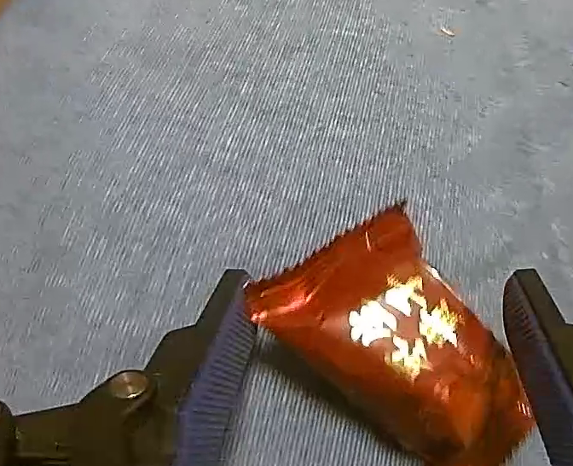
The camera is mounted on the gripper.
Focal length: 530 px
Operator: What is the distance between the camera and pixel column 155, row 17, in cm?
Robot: 18.2 cm
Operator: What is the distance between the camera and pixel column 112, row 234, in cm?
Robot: 14.6 cm
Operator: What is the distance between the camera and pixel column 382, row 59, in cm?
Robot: 18.5 cm
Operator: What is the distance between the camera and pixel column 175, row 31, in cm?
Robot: 18.0 cm
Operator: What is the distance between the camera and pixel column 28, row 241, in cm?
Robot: 14.2 cm
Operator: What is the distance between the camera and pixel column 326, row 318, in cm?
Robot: 11.4 cm
